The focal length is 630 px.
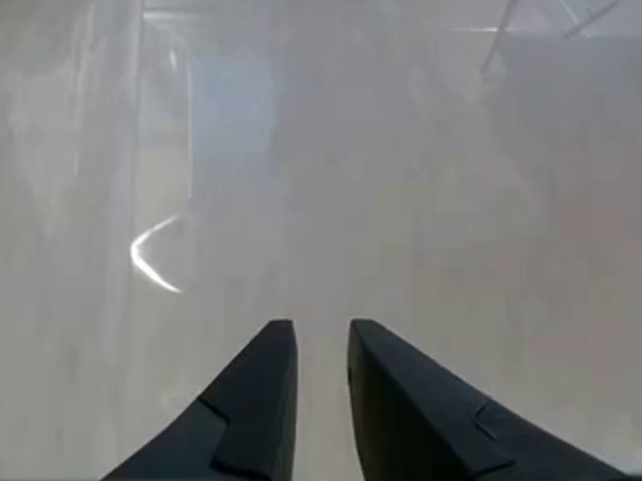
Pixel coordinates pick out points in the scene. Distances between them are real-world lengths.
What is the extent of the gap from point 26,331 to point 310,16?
0.209 meters

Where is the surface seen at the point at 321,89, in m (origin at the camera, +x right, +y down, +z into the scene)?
(0.000, -0.065, 0.279)

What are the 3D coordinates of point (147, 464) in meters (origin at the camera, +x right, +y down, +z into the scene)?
(-0.017, 0.021, 0.059)

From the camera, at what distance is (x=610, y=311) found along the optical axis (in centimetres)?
21.0

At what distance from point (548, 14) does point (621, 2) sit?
0.179ft

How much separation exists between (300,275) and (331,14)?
0.559 ft

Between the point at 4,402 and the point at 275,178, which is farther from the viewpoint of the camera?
the point at 275,178

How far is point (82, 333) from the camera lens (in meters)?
0.187

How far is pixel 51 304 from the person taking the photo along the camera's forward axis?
0.193 meters

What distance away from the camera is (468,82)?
29.5 cm

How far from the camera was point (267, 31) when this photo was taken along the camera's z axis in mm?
305

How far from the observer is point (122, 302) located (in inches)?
7.70

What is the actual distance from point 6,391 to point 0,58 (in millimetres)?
166

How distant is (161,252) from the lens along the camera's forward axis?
0.689 ft

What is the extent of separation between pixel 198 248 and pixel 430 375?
0.458 feet

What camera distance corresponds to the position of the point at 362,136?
0.855 ft

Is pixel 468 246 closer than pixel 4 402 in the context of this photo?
No

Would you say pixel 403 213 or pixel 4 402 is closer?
pixel 4 402

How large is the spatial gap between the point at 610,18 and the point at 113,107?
26.7cm

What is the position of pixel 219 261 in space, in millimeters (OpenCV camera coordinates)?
(-34, 7, 208)

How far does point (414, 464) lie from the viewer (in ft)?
0.247
